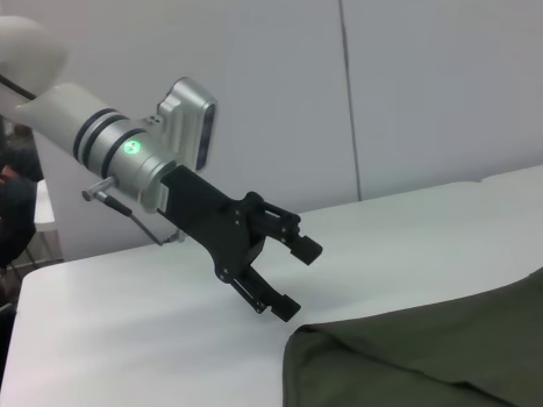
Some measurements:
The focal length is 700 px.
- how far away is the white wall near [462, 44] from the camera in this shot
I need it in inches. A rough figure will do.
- 39 in.
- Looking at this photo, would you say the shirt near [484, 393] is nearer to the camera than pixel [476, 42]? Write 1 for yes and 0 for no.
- 1
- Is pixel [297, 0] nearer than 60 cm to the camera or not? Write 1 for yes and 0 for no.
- 0
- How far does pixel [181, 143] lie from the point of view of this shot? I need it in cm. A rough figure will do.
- 67 cm.
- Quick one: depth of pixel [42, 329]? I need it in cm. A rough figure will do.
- 72 cm.
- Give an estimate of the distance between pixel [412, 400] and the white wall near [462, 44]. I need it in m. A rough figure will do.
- 0.63 m.
